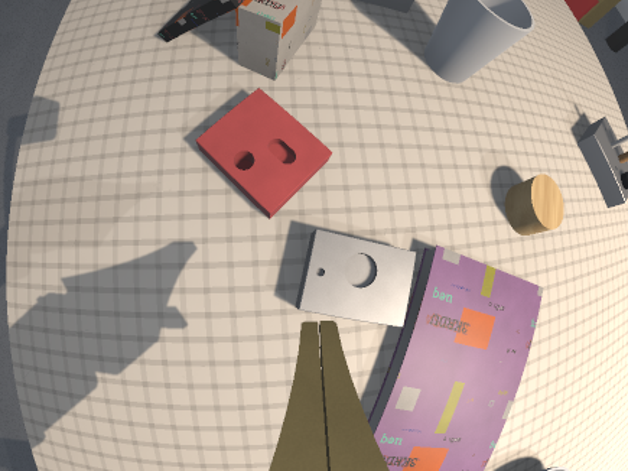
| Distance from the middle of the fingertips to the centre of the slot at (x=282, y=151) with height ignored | 0.102 m |
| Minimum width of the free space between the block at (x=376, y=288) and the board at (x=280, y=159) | 0.027 m |
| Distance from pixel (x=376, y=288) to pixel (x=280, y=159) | 0.108 m |
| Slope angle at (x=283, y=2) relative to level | 0 degrees |
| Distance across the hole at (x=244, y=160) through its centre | 0.014 m |
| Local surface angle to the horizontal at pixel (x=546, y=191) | 0 degrees |
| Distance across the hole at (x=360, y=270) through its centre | 0.022 m |
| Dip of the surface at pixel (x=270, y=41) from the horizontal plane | 89 degrees |
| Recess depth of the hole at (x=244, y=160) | 0.018 m |
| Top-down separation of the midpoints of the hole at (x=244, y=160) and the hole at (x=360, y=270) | 0.104 m |
